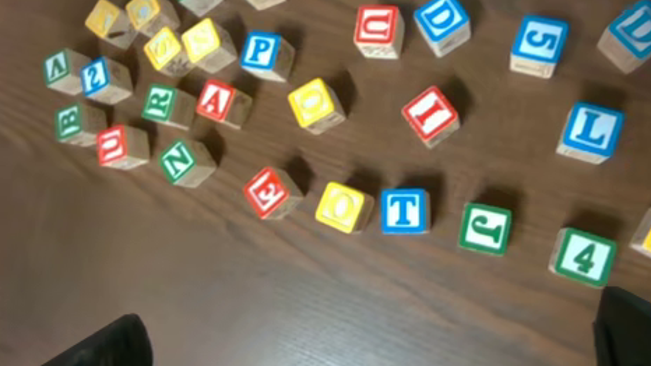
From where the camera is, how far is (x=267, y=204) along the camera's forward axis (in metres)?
0.349

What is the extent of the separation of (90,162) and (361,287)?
0.294 metres

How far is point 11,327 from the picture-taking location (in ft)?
1.530

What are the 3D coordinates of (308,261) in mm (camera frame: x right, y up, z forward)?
(-13, -63, 365)

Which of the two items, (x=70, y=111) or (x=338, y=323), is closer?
(x=338, y=323)

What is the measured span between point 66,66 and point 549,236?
44.5 cm

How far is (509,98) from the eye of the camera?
1.063ft

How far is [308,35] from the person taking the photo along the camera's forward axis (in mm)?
388

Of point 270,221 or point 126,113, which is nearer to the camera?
point 270,221

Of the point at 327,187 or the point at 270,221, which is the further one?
the point at 270,221

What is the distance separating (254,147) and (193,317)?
154 mm

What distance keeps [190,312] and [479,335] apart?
0.238m

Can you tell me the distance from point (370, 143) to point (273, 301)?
0.149 meters

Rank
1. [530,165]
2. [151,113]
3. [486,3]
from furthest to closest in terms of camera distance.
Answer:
[151,113], [486,3], [530,165]

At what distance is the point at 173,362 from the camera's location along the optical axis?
398mm

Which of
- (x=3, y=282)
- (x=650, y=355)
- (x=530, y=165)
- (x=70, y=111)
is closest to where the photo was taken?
(x=650, y=355)

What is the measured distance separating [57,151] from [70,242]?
0.093 metres

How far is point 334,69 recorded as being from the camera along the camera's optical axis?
375mm

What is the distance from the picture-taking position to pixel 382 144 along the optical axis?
354mm

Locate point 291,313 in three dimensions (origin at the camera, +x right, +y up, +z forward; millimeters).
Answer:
(-26, -104, 365)

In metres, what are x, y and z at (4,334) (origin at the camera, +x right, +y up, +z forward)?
(-0.314, -0.149, 0.468)

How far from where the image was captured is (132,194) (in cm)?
43.3

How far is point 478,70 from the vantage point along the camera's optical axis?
33.4 centimetres
